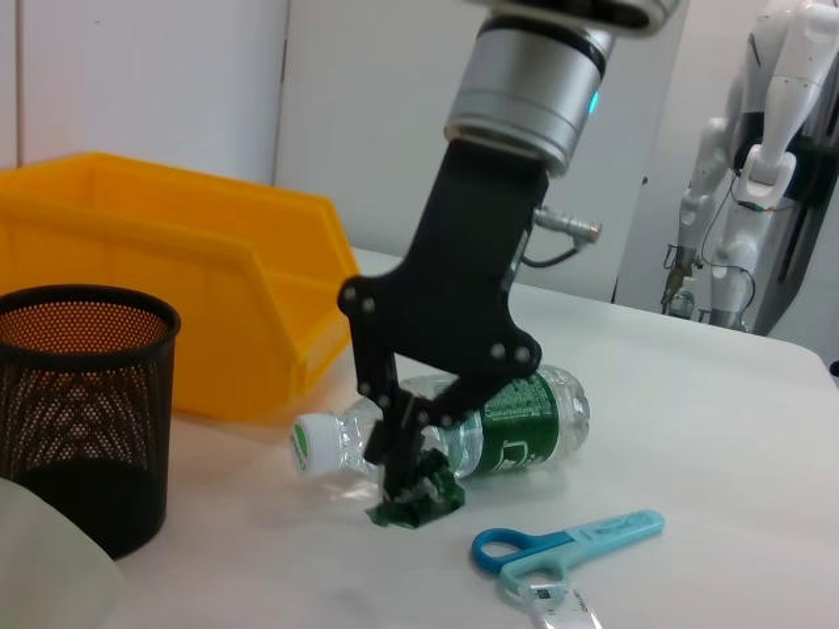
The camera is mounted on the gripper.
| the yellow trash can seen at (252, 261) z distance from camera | 43.7 cm |
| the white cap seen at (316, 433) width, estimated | 2.5 cm |
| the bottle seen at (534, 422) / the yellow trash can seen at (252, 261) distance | 18.2 cm |
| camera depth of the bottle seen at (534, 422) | 45.5 cm |
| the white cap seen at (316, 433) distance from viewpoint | 40.9 cm |
